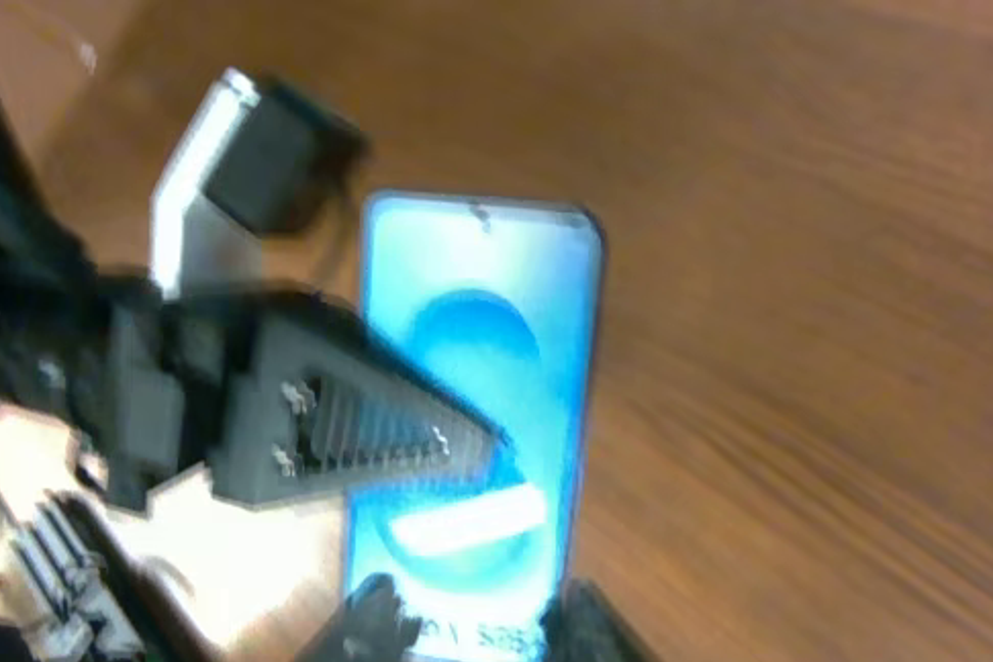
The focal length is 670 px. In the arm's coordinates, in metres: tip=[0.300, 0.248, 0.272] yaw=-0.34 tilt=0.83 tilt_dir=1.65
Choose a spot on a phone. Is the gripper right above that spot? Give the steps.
Phone: pixel (483, 266)
Spot straight below the gripper: (708, 588)
Gap right in the image: about -0.032 m
Gap up in the image: about 0.093 m
Image right, in the arm's axes = (cos(yaw), sin(yaw)) = (cos(-0.34), sin(-0.34)) = (0.943, -0.333)
Image up, in the arm's axes = (-sin(yaw), cos(yaw)) = (0.333, 0.943)
Move = gap right * image right + gap up * image up = -0.032 * (0.943, -0.333) + 0.093 * (0.333, 0.943) = (0.001, 0.098) m
Goal = tip + move = (0.300, 0.248) + (0.001, 0.098) = (0.301, 0.346) m
Length of the move = sqrt(0.001^2 + 0.098^2) = 0.098 m
Lined up (within 0.02 m)? 0.098 >= 0.02, so no
